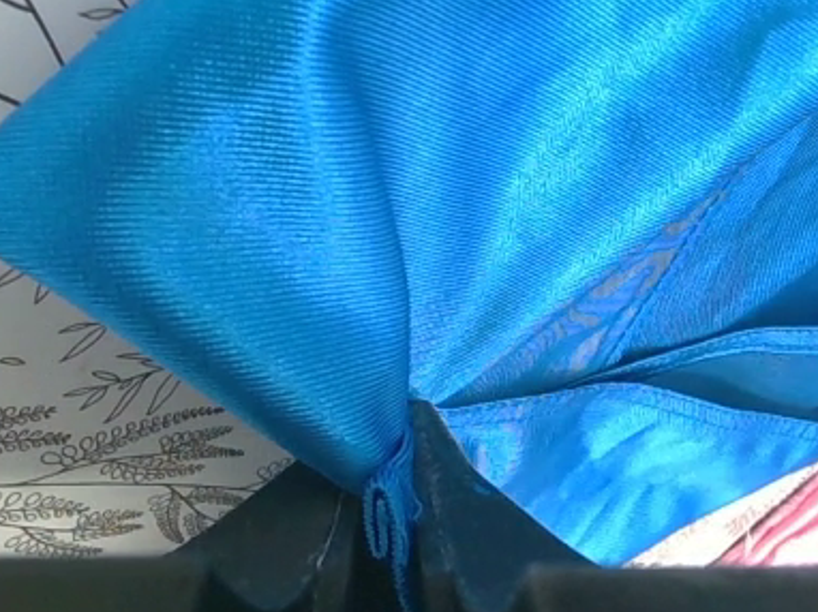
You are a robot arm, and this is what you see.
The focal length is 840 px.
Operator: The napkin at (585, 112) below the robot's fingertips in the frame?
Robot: No.
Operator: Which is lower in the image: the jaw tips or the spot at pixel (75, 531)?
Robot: In the image, the spot at pixel (75, 531) appears lower than the jaw tips.
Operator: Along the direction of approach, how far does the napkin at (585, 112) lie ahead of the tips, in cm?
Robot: 3.0cm along the approach axis.
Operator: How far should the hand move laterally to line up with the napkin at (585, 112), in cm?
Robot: Close to 3.2cm right.
